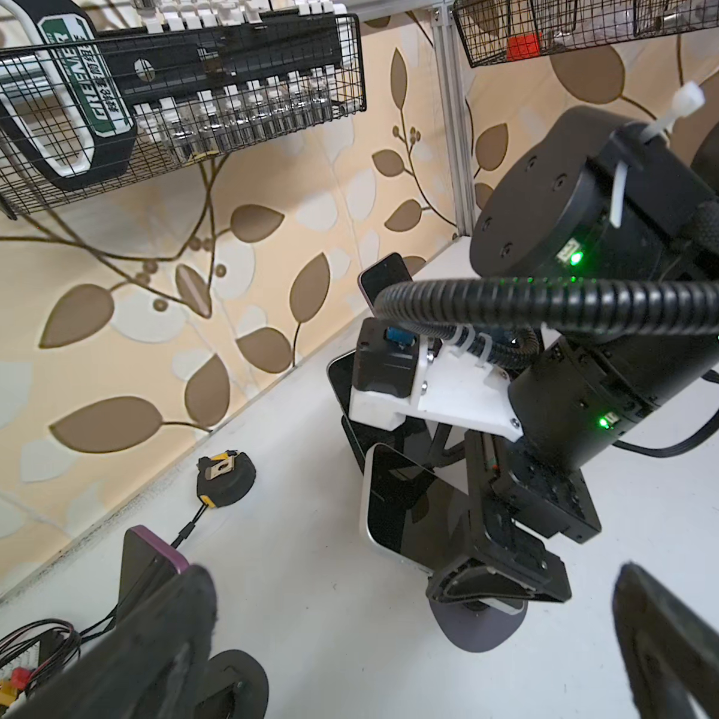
<question>Supposing the image were spun a quarter turn twice, would the purple-edged phone at pixel <154, 562> lie to the right or left of the tall phone at pixel <414, 507>?</question>
<answer>Right.</answer>
<question>If a tool must reach the purple-edged phone at pixel <154, 562> from the side facing the tall phone at pixel <414, 507>, is that right or left, from the camera's view?</question>
<answer>Right.</answer>
